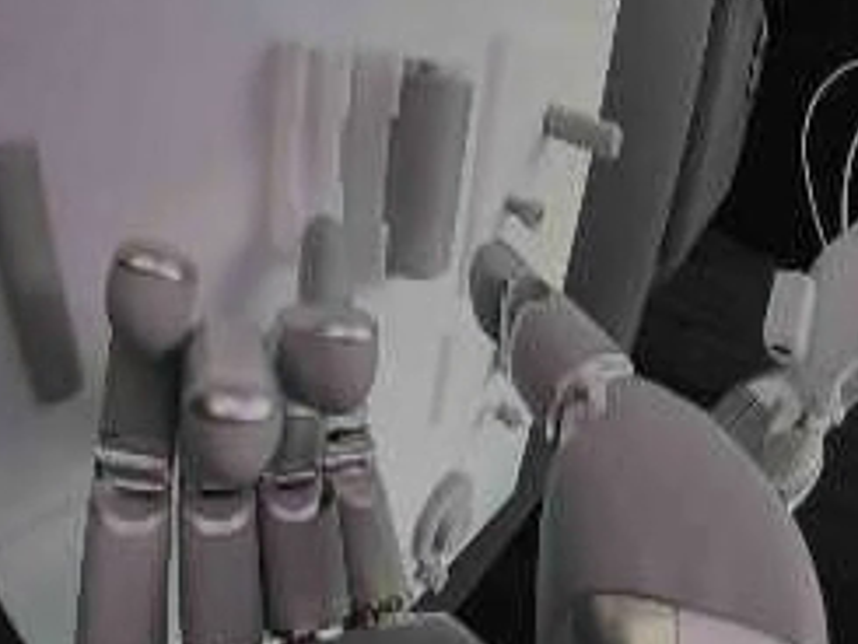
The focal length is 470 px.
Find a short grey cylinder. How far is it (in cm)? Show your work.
Location: (429, 138)
Endpoints: (391, 167), (460, 176)
Size in pixels = √((460 − 391)² + (176 − 167)²) = 70 px
Physical size ≈ 2.4 cm
Distance = focal length × physical size ÷ size in pixels = 470 × 2.4 ÷ 70 = 16.1 cm
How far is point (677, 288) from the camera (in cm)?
177.9
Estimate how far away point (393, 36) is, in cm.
15.5
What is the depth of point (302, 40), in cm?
13.0
